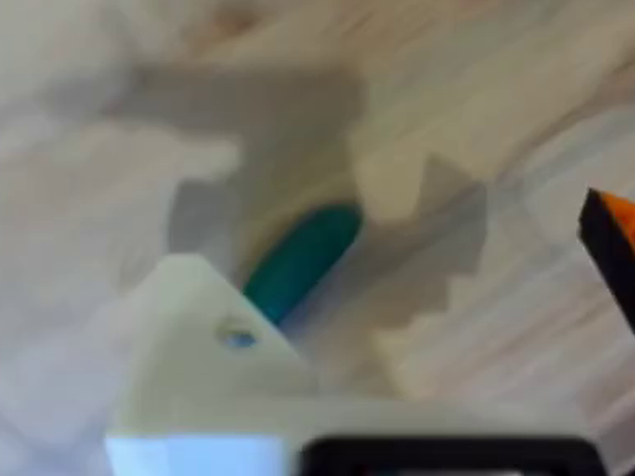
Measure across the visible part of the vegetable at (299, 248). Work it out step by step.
True span ~ 3.2 cm
Endpoints: (284, 233), (326, 275)
Span in the image = sqrt((326 - 284)**2 + (275 - 233)**2) = 59 px
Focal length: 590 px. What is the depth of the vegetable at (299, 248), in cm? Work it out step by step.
Distance = focal length * true span / span in the image = 590 * 3.2 / 59 = 32.0 cm
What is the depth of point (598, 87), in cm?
37.1
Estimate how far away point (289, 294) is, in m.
0.31
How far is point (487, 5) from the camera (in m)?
0.35
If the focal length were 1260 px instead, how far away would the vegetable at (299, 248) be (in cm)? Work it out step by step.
Distance = focal length * true span / span in the image = 1260 * 3.2 / 59 = 68.3 cm
